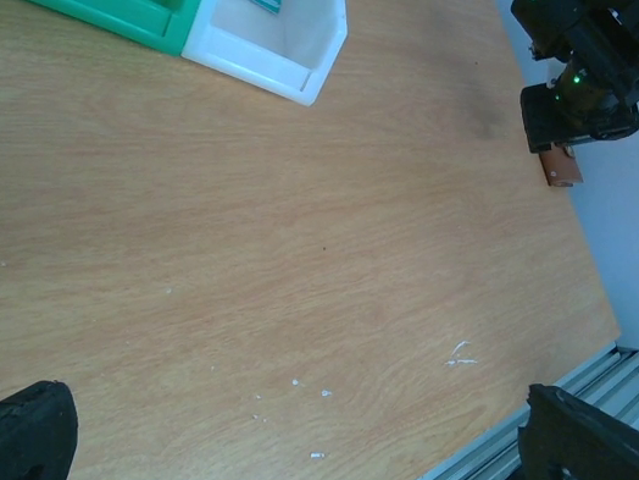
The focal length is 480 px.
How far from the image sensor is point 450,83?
62.3cm

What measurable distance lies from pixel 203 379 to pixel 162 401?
0.100ft

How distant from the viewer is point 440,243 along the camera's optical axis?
0.513 m

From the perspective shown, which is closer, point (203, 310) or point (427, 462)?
point (203, 310)

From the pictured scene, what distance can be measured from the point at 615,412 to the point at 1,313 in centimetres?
69.0

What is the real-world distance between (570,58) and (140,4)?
372 mm

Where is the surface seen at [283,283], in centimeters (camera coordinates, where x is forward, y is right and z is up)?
(37.8, -2.9, -3.5)

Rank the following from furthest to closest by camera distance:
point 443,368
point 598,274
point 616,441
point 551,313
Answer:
1. point 598,274
2. point 551,313
3. point 443,368
4. point 616,441

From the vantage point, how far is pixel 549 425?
8.5 centimetres

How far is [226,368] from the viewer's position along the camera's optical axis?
32.9 centimetres

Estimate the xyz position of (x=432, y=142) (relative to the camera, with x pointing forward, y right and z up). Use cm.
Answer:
(55.9, 13.0, 11.3)

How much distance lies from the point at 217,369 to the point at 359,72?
1.142 feet

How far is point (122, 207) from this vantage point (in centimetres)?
31.7

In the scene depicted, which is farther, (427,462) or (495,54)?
(495,54)

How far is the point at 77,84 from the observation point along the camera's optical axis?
322mm

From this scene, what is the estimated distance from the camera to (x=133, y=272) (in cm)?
30.9

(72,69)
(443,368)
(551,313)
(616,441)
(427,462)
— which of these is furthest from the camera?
(551,313)

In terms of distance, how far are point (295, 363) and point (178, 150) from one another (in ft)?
0.604

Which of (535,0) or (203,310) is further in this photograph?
(535,0)

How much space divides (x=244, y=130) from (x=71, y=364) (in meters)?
0.225

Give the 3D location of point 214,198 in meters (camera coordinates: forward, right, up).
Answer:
(0.362, -0.081, 0.032)

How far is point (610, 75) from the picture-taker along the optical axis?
0.405m

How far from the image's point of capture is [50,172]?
0.966 feet
